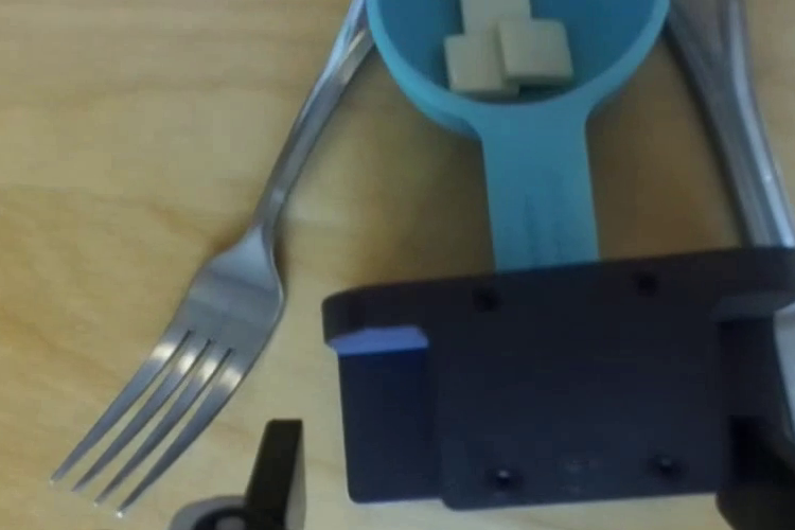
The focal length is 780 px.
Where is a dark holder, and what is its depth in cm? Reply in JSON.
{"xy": [547, 386], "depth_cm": 14.2}
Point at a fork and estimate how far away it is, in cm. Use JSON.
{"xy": [222, 328], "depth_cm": 20.4}
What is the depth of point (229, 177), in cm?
21.8
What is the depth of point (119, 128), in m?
0.227
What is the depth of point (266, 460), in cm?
13.5
